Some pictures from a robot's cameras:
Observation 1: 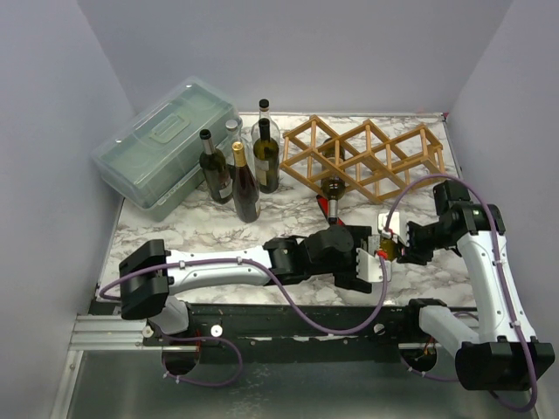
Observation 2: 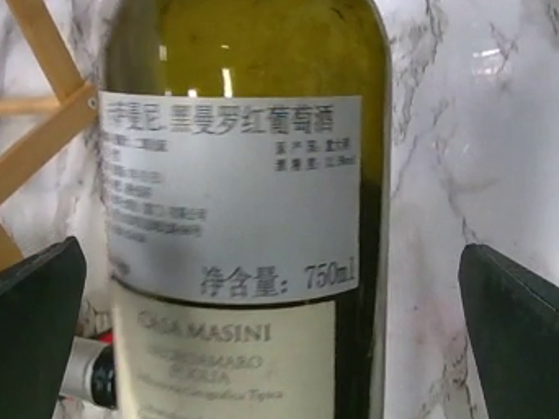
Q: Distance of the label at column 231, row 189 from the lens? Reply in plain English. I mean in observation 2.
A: The depth of the label at column 231, row 189 is 138 mm.
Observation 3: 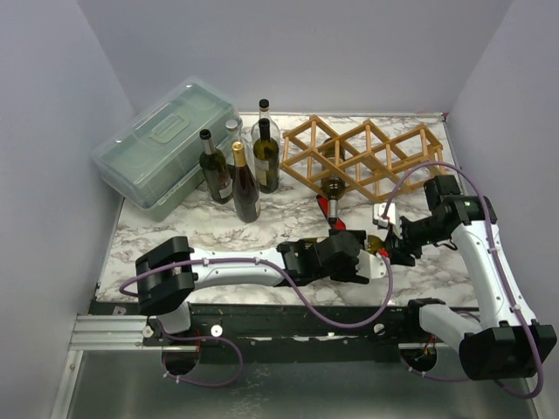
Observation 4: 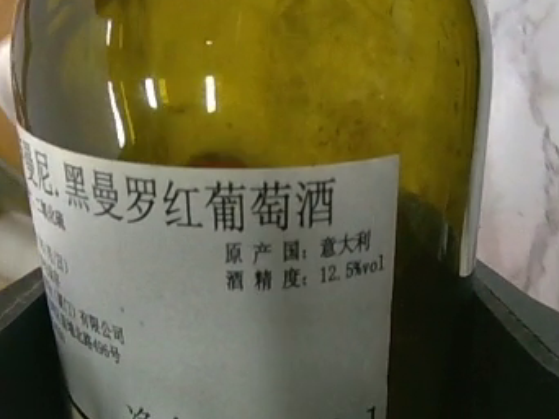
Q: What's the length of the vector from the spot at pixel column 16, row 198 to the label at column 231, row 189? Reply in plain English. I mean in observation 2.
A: The 3D distance between the spot at pixel column 16, row 198 and the label at column 231, row 189 comes to 379 mm.
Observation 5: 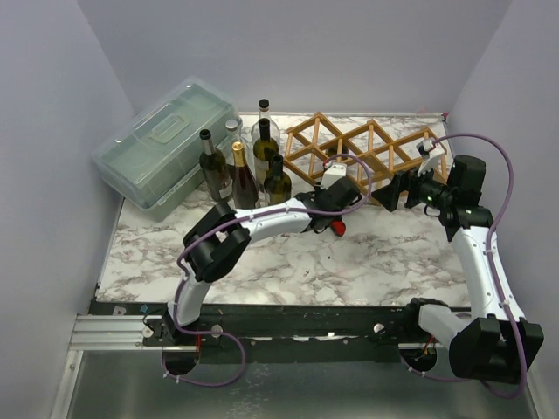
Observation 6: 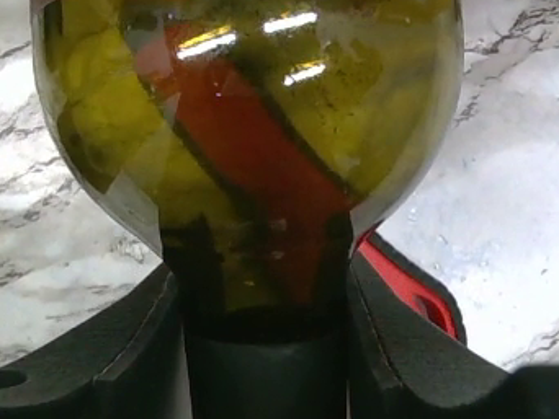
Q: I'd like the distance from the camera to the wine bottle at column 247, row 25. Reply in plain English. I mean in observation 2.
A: The depth of the wine bottle at column 247, row 25 is 136 mm.
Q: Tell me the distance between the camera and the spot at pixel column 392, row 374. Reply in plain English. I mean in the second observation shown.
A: The range from the camera to the spot at pixel column 392, row 374 is 317 mm.
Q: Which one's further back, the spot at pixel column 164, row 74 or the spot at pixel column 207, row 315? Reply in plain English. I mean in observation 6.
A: Checking the spot at pixel column 164, row 74 against the spot at pixel column 207, row 315, the farther from the camera turns out to be the spot at pixel column 207, row 315.
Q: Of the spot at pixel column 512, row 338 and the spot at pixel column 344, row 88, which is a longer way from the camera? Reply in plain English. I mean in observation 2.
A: Of the spot at pixel column 512, row 338 and the spot at pixel column 344, row 88, the one with the larger depth is the spot at pixel column 344, row 88.
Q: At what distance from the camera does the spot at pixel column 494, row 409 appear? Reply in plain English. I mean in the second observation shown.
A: In camera coordinates, the spot at pixel column 494, row 409 has a depth of 127 mm.
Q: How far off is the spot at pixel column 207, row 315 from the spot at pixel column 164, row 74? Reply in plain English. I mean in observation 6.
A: The straight-line distance between the spot at pixel column 164, row 74 and the spot at pixel column 207, row 315 is 43 mm.
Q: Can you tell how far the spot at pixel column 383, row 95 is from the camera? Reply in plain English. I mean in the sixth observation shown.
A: From the look of it, the spot at pixel column 383, row 95 is 91 mm from the camera.
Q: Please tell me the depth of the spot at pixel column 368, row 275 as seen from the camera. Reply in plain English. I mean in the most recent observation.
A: From the look of it, the spot at pixel column 368, row 275 is 121 mm from the camera.
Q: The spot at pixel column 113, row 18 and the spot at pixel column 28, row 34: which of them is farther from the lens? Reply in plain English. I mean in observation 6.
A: When the spot at pixel column 113, row 18 and the spot at pixel column 28, row 34 are compared by camera distance, the farther is the spot at pixel column 28, row 34.
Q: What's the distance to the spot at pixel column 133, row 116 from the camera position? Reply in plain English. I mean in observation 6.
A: Relative to the camera, the spot at pixel column 133, row 116 sits at a depth of 87 mm.
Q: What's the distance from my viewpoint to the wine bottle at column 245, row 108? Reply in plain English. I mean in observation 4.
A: The z-distance from the camera to the wine bottle at column 245, row 108 is 72 mm.
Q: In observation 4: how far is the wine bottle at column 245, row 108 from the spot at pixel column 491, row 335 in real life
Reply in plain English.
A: The estimated distance from the wine bottle at column 245, row 108 to the spot at pixel column 491, row 335 is 58 mm.
